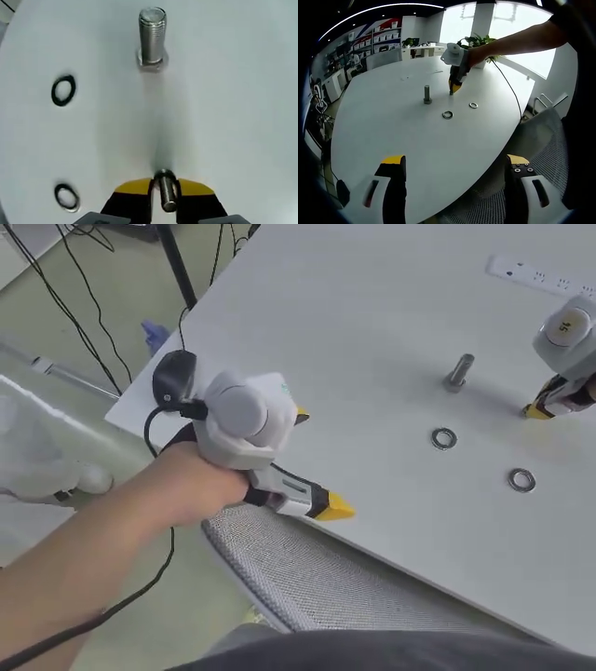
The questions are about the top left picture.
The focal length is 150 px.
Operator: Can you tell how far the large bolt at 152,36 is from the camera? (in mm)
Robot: 99
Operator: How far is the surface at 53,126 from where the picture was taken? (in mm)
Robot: 144
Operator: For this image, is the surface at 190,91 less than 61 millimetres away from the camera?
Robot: no
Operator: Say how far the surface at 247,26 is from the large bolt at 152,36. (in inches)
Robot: 6.5
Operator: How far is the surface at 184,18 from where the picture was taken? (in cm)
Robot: 15.9
